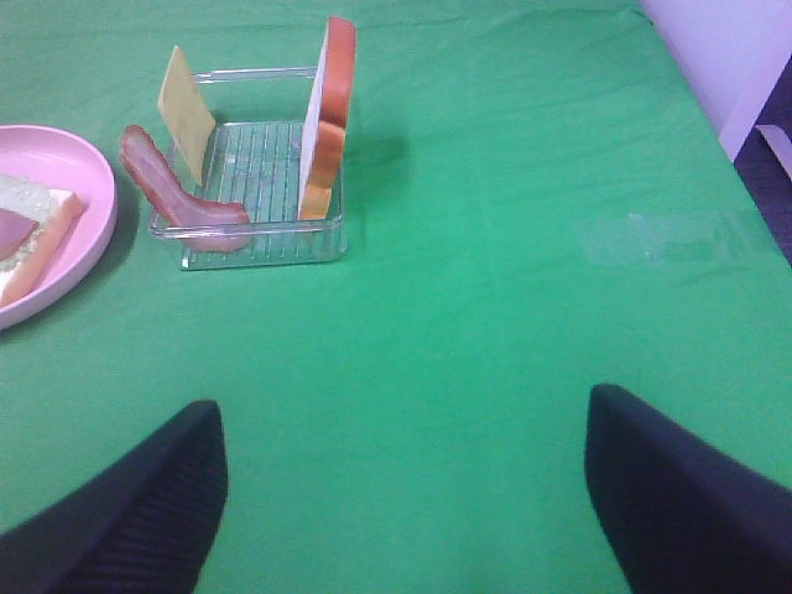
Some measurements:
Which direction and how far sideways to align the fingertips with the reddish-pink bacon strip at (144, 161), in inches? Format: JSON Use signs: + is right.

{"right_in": -6.4}

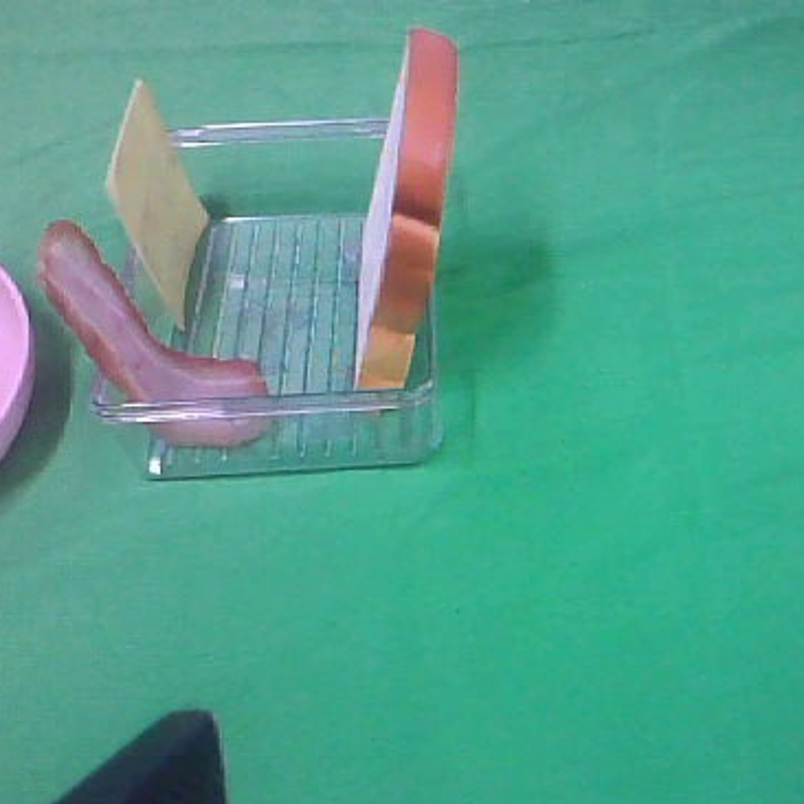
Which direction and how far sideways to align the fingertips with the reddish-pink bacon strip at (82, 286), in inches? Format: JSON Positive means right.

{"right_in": -6.4}

